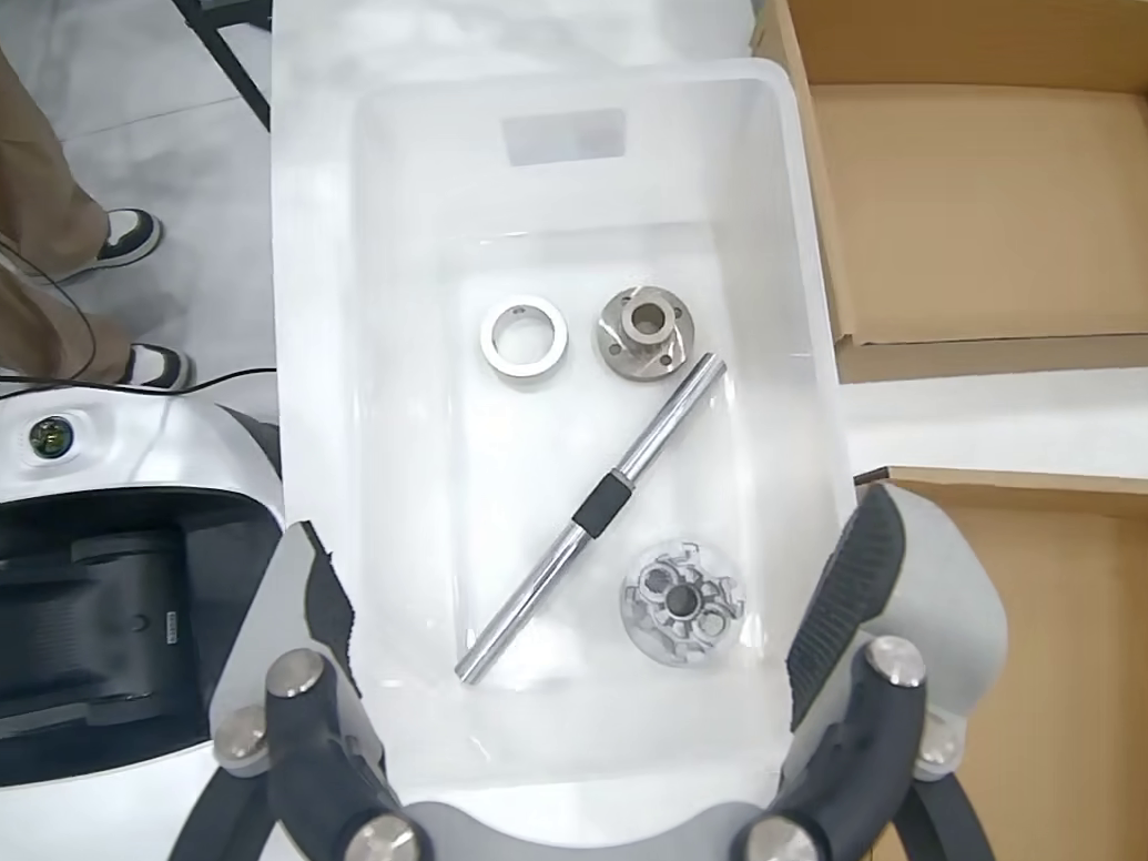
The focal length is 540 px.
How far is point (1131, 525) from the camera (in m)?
0.294
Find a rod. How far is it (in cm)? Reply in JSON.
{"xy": [609, 495], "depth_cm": 29.0}
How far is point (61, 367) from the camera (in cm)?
78.7
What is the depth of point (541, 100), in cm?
25.0
